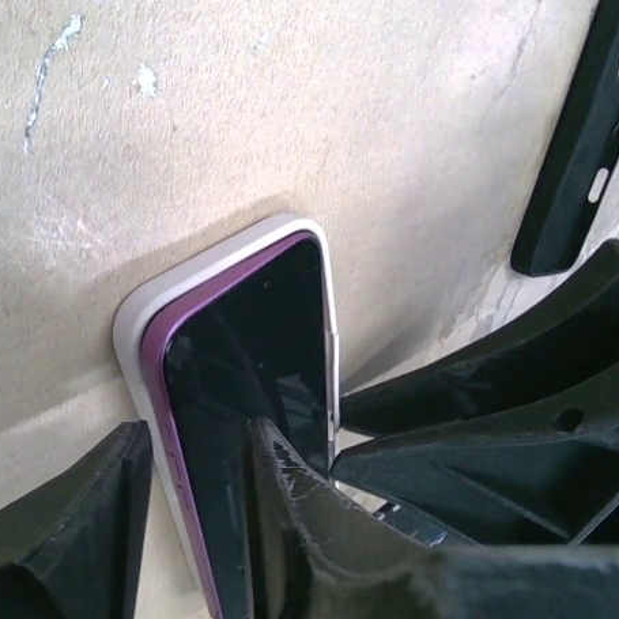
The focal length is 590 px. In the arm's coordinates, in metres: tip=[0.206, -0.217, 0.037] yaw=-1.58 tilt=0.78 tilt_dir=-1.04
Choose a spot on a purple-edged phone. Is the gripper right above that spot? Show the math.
Purple-edged phone: at (233, 350)
Where the gripper would land: (158, 402)
Error right in the picture ≈ 0.026 m
Error up in the picture ≈ 0.008 m
Picture right, in the arm's axes = (cos(yaw), sin(yaw)) = (cos(-1.58), sin(-1.58)) = (-0.009, -1.000)
Picture up, in the arm's axes = (-sin(yaw), cos(yaw)) = (1.000, -0.009)
Move = error right · picture right + error up · picture up = 0.026 · (-0.009, -1.000) + 0.008 · (1.000, -0.009) = (0.008, -0.026) m
New position = tip + move = (0.206, -0.217) + (0.008, -0.026) = (0.214, -0.243) m
Distance to move = √(0.008² + (-0.026)²) = 0.027 m
Lined up (within 0.02 m)? 0.027 ≥ 0.02, so no
